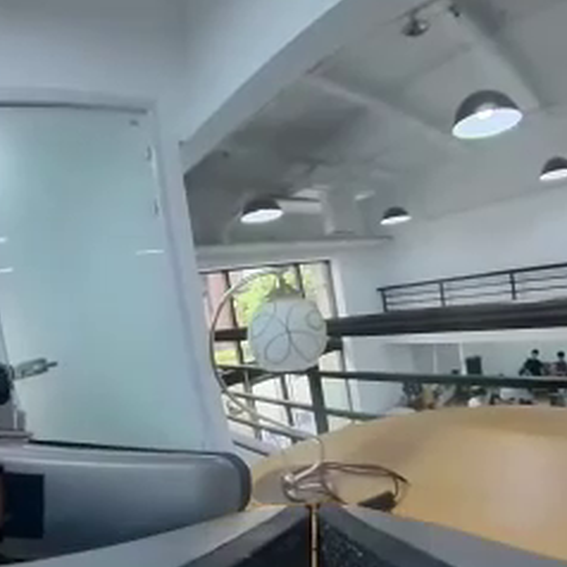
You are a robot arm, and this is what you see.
Query: The white globe: how wide, in centimetres?
Result: 12.3 cm
